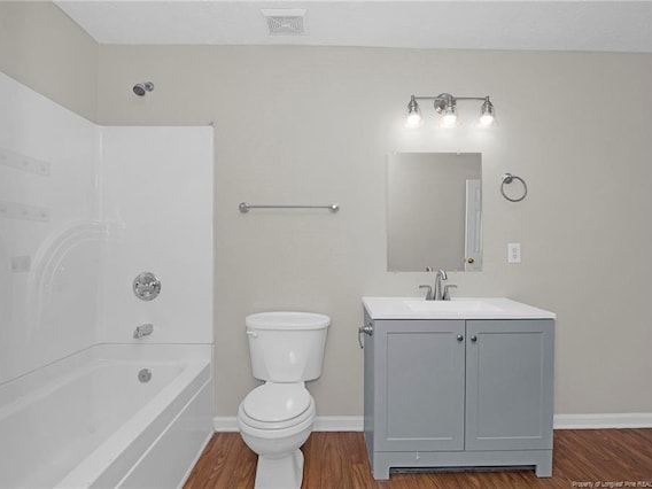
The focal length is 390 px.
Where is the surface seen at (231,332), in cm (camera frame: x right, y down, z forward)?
(-58, 54, 241)

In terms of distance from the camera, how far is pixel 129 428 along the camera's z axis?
144cm

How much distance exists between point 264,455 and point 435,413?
2.75ft

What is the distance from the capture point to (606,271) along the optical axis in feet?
8.03

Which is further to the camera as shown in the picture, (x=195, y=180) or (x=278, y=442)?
(x=195, y=180)

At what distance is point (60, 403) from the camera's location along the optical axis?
190 centimetres

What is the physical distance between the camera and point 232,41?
2.37 metres

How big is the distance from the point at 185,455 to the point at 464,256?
1882 mm

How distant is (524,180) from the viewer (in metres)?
2.44

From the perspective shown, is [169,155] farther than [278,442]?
Yes

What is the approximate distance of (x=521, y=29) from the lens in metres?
2.20

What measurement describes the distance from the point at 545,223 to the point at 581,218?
228 mm

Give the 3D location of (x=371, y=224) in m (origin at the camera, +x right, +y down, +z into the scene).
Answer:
(0.28, -0.12, 2.42)

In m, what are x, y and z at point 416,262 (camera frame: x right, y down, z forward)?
(0.56, 0.11, 2.42)

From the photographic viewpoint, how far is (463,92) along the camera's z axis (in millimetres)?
2431

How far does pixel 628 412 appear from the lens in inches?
96.4

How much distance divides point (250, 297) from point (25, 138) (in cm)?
136

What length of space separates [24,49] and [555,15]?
8.65ft

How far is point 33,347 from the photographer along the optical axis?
1.83m

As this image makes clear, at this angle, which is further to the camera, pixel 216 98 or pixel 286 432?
pixel 216 98

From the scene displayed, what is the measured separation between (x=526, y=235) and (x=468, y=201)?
0.42 metres
